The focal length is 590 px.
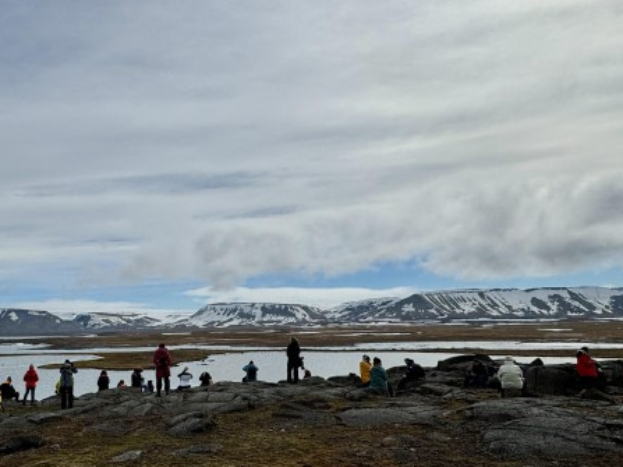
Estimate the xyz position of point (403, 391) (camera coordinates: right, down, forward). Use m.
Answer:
(5.82, 10.63, 39.88)

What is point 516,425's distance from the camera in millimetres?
24416

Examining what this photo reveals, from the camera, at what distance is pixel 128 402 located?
115 ft

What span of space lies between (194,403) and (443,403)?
13822 millimetres

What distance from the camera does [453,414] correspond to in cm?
2795

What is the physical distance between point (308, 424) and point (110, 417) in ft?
38.3

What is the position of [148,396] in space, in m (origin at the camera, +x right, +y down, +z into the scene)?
(-11.11, 11.21, 38.02)

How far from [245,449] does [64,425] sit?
13.3 metres

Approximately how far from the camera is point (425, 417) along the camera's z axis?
91.6 feet

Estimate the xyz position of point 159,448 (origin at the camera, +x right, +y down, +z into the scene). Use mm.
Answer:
(-6427, 9134, 23594)

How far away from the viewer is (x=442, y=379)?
1748 inches

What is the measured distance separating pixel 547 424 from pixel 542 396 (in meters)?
10.2

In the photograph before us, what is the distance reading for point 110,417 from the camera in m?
31.4

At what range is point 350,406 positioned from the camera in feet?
106

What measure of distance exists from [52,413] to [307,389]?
16.4 meters

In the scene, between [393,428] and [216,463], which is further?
[393,428]

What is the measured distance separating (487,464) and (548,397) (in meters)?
13.4

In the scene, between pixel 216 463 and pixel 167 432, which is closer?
pixel 216 463

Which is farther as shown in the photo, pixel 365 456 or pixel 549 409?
pixel 549 409

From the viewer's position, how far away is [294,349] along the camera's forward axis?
149ft

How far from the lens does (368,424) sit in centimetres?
2760
